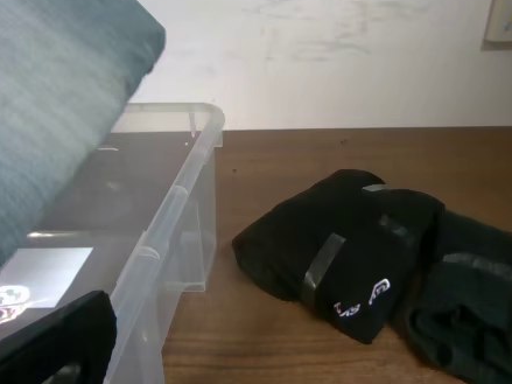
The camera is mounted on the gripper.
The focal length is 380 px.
- Which way should the end effector shift to line up with the garment at 488,259, left or right? Tell me briefly.
- Should be right.
- How far forward of the tool tip is the garment at 488,259, along the tool axis? No need to be exact. Tell me briefly.
- About 179 mm along the axis.
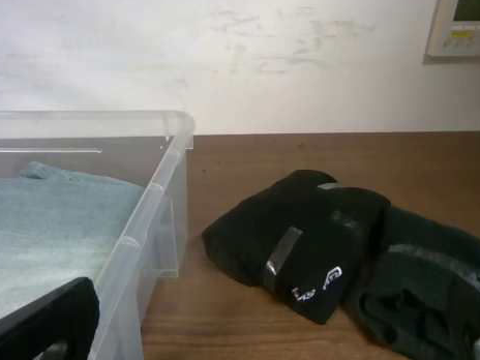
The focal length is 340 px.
- Which way should the end effector shift to line up with the garment at 26,235, left or right? Tell me briefly.
- Should be left.
- How far forward of the tool tip is the garment at 26,235, along the tool axis? No need to be exact. Tell me briefly.
- About 162 mm along the axis.
